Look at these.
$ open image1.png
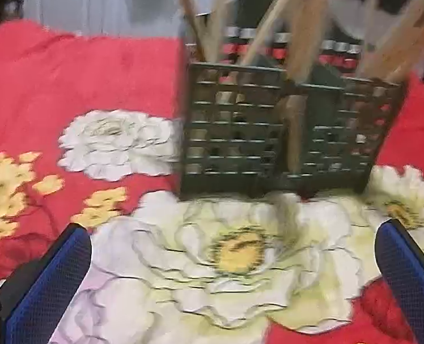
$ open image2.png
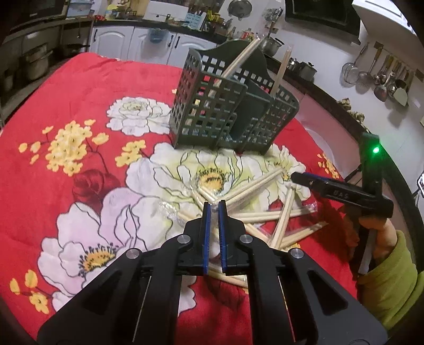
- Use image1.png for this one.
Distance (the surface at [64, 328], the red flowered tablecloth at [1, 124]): 231 mm.
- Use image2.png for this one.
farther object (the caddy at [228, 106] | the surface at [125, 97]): The surface at [125, 97].
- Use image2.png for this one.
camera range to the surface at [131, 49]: 1079 mm.
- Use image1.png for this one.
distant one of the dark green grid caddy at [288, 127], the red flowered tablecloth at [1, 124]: The red flowered tablecloth.
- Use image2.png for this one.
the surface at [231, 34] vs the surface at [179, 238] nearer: The surface at [179, 238].
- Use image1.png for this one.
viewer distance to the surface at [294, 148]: 264 mm.
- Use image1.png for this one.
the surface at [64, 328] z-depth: 159 mm.
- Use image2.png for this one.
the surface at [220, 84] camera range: 163 mm.
